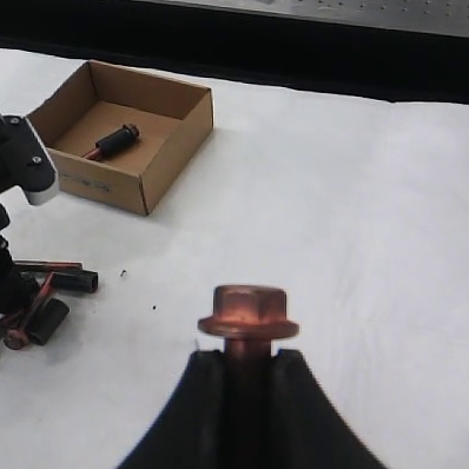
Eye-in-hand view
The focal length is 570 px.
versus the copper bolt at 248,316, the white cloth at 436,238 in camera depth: farther
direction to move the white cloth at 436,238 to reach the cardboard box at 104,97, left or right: left
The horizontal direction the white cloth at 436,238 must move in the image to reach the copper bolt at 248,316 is left.
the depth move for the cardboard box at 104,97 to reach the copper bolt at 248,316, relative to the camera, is closer
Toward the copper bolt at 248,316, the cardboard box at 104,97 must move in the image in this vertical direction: down.
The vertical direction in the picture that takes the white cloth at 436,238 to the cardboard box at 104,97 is up.
